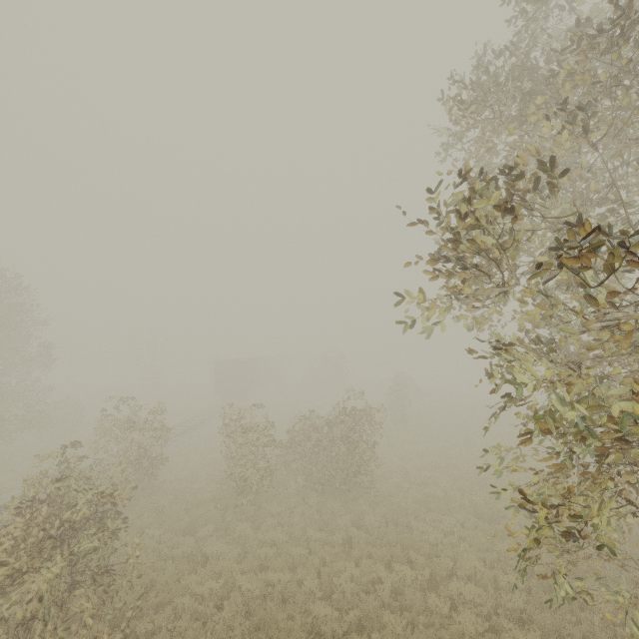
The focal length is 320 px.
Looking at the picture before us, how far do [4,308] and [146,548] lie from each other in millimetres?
15807

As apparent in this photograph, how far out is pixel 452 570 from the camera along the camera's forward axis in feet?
31.0

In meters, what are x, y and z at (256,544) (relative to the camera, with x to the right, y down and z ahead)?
(-2.15, 7.64, 10.84)

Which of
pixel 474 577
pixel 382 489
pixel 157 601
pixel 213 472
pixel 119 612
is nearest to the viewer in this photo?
pixel 119 612

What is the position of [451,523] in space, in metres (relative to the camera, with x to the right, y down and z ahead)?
(4.87, 7.51, 11.76)

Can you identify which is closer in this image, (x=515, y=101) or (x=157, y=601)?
(x=515, y=101)

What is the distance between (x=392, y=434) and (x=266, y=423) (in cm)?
1331

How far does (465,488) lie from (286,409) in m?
21.5

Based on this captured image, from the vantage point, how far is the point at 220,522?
40.2 feet

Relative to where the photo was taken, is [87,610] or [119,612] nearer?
[87,610]

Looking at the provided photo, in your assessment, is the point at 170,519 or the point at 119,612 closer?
the point at 119,612

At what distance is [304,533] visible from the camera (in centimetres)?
1096

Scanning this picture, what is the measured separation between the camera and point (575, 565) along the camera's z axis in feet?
15.0

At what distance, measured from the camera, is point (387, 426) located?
26844 mm

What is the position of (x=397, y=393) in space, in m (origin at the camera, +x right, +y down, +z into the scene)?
(6.67, 6.33, 27.19)

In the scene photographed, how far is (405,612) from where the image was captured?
7953 mm

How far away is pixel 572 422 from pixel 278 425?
26962mm

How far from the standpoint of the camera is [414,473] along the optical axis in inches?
631

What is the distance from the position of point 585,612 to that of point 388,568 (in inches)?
190

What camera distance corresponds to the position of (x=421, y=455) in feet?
64.6

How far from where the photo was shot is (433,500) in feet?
45.0

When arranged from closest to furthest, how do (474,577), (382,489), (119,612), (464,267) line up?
1. (464,267)
2. (119,612)
3. (474,577)
4. (382,489)
